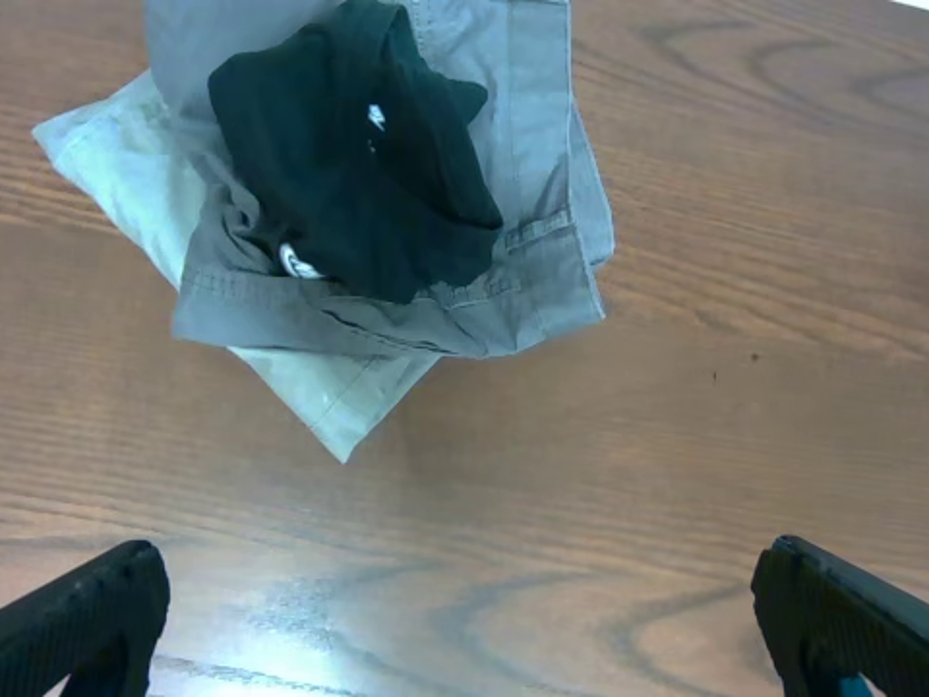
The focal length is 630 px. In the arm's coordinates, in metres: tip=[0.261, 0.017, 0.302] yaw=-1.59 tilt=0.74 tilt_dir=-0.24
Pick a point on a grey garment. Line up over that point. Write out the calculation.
Grey garment: at (517, 291)
Going straight down, the gripper lands at: (362, 528)
Error right in the image ≈ 0.081 m
Error up in the image ≈ 0.138 m
Image right, in the arm's axes = (cos(yaw), sin(yaw)) = (cos(-1.59), sin(-1.59)) = (-0.019, -1.000)
Image up, in the arm's axes = (-sin(yaw), cos(yaw)) = (1.000, -0.019)
Move = error right × image right + error up × image up = 0.081 × (-0.019, -1.000) + 0.138 × (1.000, -0.019) = (0.136, -0.084) m
New position = tip + move = (0.261, 0.017) + (0.136, -0.084) = (0.397, -0.067) m
Distance to move = √(0.136² + (-0.084)²) = 0.160 m
Lined up before moving (within 0.02 m)? 0.160 ≥ 0.02, so no
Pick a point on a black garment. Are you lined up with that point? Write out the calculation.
Black garment: at (355, 165)
Going straight down, the gripper lands at: (362, 528)
Error right in the image ≈ -0.019 m
Error up in the image ≈ 0.194 m
Image right, in the arm's axes = (cos(yaw), sin(yaw)) = (cos(-1.59), sin(-1.59)) = (-0.019, -1.000)
Image up, in the arm's axes = (-sin(yaw), cos(yaw)) = (1.000, -0.019)
Move = error right × image right + error up × image up = -0.019 × (-0.019, -1.000) + 0.194 × (1.000, -0.019) = (0.194, 0.015) m
New position = tip + move = (0.261, 0.017) + (0.194, 0.015) = (0.455, 0.032) m
Distance to move = √(0.194² + 0.015²) = 0.195 m
Lined up (within 0.02 m)? 0.195 ≥ 0.02, so no
